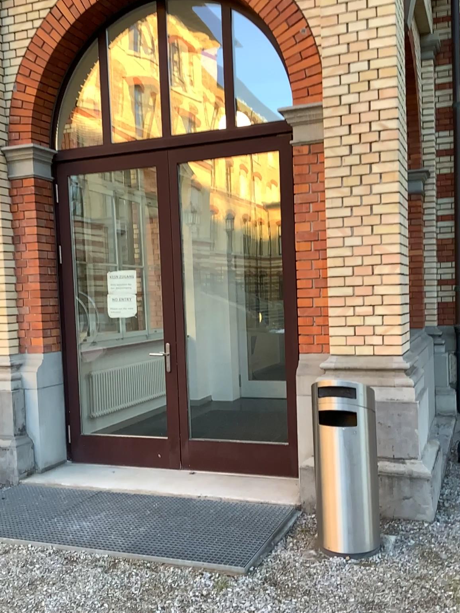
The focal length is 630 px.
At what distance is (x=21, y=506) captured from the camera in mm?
4669

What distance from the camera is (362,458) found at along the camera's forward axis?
3.68 meters

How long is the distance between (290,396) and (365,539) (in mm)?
1364

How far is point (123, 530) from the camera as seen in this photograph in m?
4.13

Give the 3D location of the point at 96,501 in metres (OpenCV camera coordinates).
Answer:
(-1.01, 1.47, 4.78)

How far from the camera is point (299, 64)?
471 cm

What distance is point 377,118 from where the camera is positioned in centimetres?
442

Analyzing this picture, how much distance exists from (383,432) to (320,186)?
180 cm

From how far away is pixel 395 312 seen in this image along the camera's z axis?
4.35 meters

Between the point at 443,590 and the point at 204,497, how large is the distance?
79.8 inches

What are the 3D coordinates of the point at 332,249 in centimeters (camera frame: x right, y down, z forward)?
(73, -41, 454)

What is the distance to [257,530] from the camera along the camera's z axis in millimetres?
4006

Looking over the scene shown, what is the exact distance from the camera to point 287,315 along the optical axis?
4.84 meters

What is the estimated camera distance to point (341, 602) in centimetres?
314

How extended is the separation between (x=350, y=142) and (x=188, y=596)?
3095 mm

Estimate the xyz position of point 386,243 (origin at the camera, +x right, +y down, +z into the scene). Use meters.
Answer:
(1.08, -0.43, 4.37)
